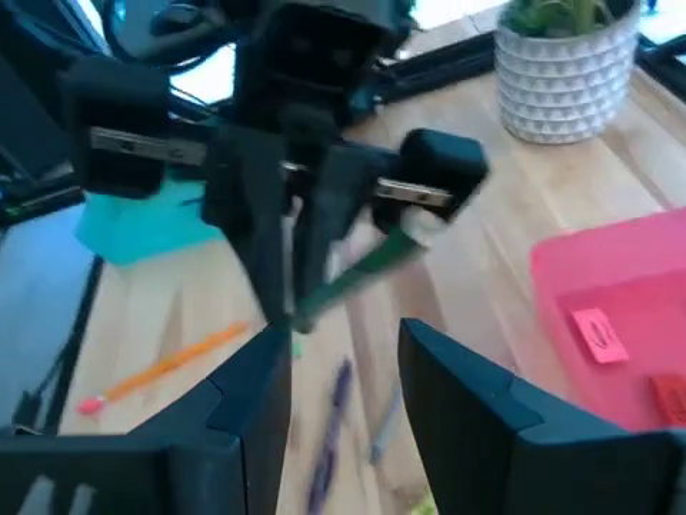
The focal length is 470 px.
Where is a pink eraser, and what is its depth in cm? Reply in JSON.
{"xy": [600, 336], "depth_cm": 36.7}
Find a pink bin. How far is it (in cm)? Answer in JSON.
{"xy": [655, 271], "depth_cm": 39.7}
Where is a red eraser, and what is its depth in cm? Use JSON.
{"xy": [673, 394], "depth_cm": 32.8}
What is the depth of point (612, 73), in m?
0.464
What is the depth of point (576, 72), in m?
0.459
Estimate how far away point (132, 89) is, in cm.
17.9
